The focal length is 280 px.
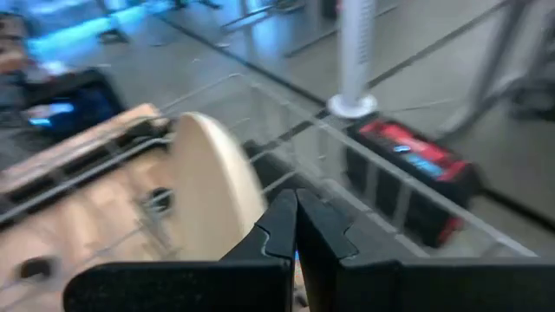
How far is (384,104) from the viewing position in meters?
1.878

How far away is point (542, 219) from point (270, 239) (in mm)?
1591

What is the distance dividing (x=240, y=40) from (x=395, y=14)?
5.366ft

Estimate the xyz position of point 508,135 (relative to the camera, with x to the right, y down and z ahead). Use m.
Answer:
(1.257, -0.097, 1.509)

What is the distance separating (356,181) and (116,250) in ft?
3.717

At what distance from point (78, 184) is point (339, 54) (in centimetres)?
236.3

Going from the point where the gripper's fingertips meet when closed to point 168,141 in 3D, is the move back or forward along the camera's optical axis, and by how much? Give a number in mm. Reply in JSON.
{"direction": "forward", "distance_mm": 441}

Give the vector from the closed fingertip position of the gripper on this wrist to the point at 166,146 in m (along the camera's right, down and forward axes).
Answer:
(-0.228, -0.034, 0.449)

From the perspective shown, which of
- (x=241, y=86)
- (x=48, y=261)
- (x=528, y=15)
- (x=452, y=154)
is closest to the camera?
(x=48, y=261)

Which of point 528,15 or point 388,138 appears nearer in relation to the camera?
point 388,138

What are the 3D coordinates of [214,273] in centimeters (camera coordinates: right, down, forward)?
(-0.8, 1.5, 3.5)

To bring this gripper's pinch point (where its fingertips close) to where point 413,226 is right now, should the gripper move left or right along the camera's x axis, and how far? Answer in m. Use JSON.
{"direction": "right", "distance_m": 0.550}

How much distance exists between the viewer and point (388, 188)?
45.89 inches

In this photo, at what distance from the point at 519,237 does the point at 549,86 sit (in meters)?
0.927

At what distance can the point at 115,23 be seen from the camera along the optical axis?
3.828m

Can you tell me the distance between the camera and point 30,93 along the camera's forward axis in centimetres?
166.1

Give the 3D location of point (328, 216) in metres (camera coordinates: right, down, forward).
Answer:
(0.015, 0.018, 0.080)

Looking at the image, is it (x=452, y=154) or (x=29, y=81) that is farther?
(x=29, y=81)

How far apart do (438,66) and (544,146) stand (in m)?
0.925

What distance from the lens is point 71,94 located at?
1697 mm

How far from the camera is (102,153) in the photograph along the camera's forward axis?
1.822 feet

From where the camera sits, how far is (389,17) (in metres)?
2.845

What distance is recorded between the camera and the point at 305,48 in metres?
2.664

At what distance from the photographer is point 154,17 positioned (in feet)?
13.618

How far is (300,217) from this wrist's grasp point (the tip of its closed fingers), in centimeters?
2.3

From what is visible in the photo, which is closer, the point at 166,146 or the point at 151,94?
the point at 166,146

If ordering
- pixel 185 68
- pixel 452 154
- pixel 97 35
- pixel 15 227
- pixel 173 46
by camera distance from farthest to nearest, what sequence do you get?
pixel 97 35 > pixel 173 46 > pixel 185 68 > pixel 452 154 > pixel 15 227
